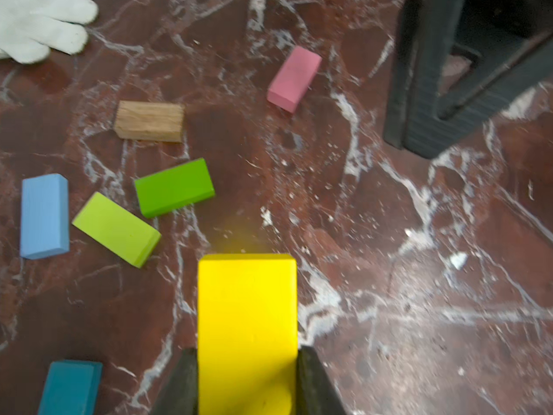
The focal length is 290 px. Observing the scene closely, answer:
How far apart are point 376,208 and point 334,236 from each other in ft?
0.150

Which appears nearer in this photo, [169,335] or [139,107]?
[169,335]

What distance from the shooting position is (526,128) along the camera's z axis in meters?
0.309

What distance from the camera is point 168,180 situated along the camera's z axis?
237 millimetres

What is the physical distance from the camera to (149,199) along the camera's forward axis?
23.0 cm

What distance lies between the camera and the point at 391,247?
255 mm

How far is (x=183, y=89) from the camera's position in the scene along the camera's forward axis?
283mm

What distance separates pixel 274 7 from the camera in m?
0.328

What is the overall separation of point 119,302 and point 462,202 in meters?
0.300

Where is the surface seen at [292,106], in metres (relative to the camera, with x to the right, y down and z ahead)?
(0.014, -0.090, 0.278)

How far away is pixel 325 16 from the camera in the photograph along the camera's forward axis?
1.089 ft

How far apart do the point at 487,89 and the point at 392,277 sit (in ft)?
0.539

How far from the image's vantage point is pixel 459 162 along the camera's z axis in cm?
28.9

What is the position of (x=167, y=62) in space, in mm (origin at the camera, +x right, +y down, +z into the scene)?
(-113, -141, 290)

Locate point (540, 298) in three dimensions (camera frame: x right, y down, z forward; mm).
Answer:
(209, 67, 256)

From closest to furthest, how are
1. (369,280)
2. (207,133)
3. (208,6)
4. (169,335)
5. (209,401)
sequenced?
(209,401) → (169,335) → (369,280) → (207,133) → (208,6)

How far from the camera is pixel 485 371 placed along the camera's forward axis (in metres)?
0.234

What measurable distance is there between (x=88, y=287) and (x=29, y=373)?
6.4 cm

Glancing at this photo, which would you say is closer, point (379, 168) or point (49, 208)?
point (49, 208)

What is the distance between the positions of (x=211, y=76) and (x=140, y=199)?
0.141 metres

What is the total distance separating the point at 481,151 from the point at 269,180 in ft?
0.672

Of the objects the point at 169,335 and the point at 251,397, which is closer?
the point at 251,397

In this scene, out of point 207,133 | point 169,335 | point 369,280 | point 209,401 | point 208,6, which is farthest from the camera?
point 208,6
